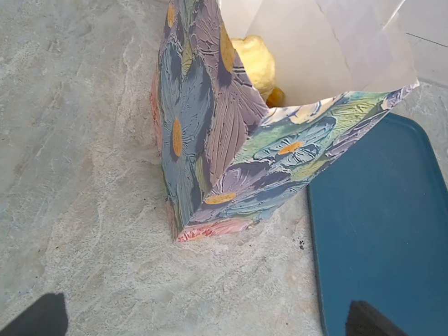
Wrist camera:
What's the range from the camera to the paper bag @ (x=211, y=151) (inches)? 8.6 in
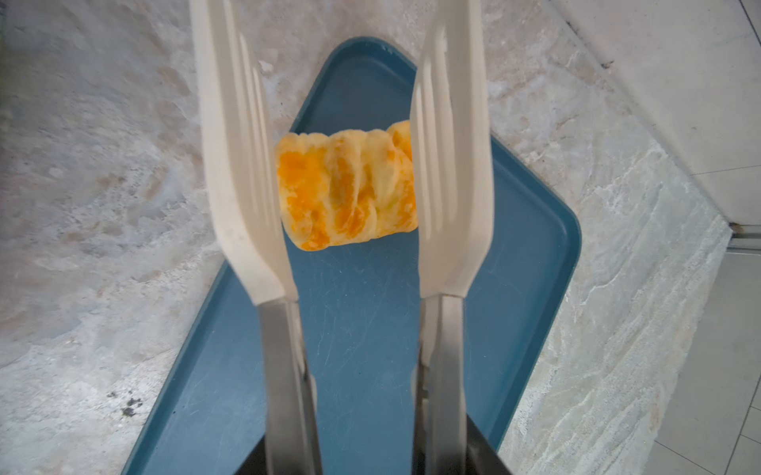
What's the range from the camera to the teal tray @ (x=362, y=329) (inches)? 7.7 in
